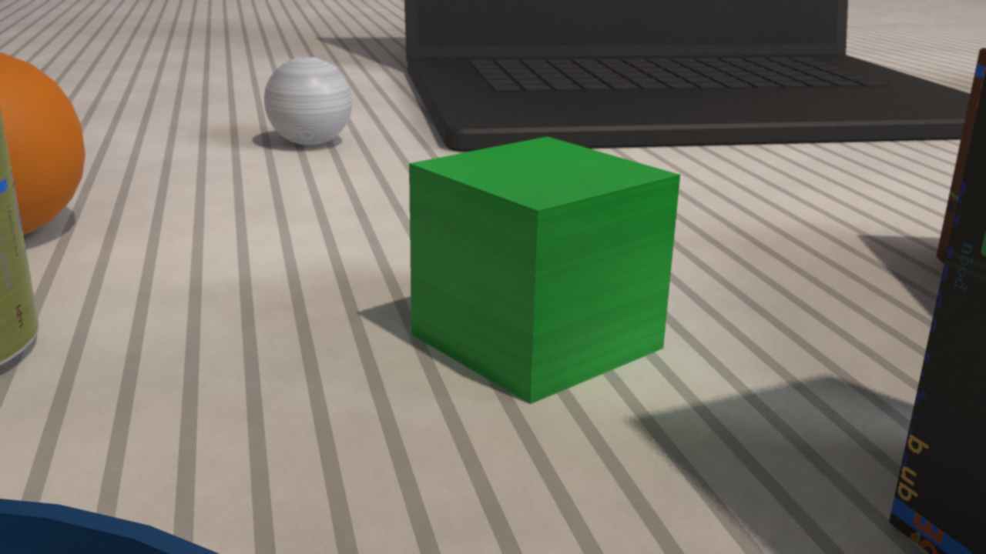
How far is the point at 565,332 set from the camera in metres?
0.250

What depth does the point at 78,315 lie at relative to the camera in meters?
0.296

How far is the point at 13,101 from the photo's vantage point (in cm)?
32.4

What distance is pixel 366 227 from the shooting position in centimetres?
37.8

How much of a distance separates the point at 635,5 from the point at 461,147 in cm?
29.3

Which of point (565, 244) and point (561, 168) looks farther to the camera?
point (561, 168)

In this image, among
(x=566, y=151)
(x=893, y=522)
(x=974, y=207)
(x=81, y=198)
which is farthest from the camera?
(x=81, y=198)

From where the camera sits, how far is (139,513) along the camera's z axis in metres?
0.203

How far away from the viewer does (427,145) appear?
50.1cm

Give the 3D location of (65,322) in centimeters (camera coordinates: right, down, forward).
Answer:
(-13.2, 1.4, 29.1)

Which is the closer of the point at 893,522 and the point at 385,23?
the point at 893,522

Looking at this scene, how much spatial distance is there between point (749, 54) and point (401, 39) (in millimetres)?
309

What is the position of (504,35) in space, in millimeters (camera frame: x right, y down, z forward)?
(9, -179, 702)

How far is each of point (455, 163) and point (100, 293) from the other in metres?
0.132

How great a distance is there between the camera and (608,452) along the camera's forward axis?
229mm

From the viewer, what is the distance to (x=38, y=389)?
25.2 centimetres

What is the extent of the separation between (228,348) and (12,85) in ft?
0.440

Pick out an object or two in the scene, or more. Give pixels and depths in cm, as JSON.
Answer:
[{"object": "laptop", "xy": [661, 75], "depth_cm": 63.7}, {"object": "cube", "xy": [541, 261], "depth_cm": 23.6}]
